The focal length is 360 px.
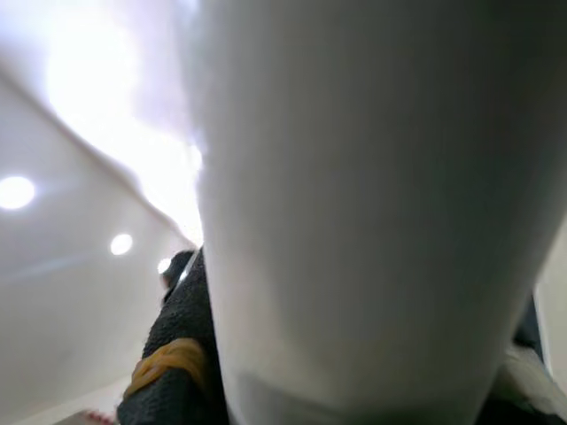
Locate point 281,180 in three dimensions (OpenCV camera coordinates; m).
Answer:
(0.000, -0.004, 0.049)

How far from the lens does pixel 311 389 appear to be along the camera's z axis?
0.203 feet

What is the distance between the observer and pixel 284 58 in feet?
0.145

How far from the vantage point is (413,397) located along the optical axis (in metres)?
0.061

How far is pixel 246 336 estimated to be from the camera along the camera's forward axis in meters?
0.063

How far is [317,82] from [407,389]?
0.168 ft

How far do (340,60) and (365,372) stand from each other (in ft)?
0.156

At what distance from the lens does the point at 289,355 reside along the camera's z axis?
0.198 ft

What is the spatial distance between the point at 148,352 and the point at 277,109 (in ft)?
0.162

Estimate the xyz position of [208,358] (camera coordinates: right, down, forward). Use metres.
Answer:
(-0.014, 0.028, 0.067)

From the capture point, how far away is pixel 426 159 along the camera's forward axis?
4.5cm

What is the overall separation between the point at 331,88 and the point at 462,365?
0.165ft

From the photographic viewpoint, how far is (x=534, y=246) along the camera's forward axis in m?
0.054

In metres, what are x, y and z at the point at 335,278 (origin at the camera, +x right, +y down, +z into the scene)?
(0.007, 0.010, 0.052)

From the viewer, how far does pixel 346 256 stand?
0.051 metres

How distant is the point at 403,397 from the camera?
6.1 cm
